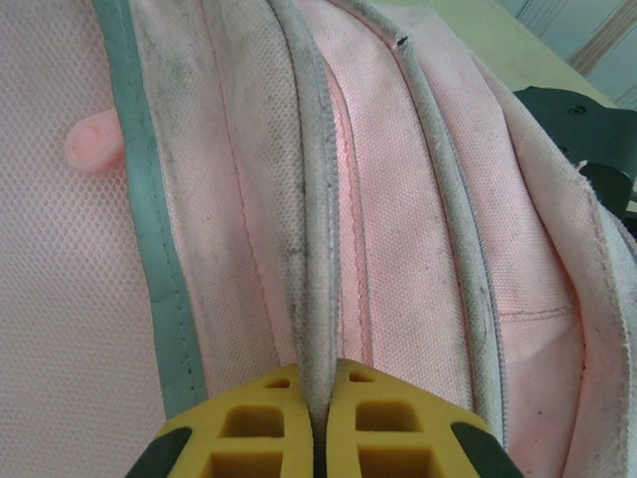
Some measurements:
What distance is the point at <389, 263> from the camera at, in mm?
The depth is 101 mm.
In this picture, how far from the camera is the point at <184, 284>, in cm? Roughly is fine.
About 9 cm from the camera.
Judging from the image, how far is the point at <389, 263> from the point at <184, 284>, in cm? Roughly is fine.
Roughly 5 cm in a straight line.
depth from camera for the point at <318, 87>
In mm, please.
The point at <318, 87> sits about 77 mm away.
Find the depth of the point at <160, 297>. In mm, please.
Close to 91 mm.
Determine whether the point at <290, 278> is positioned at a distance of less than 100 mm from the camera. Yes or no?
yes
